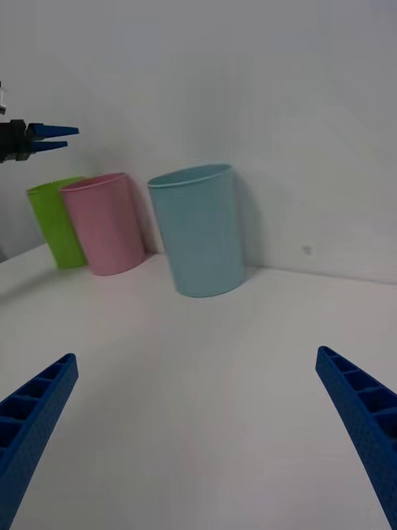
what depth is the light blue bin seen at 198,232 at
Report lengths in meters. About 0.534 m.
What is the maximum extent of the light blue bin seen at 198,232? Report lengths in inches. It measures roughly 10.0 in.
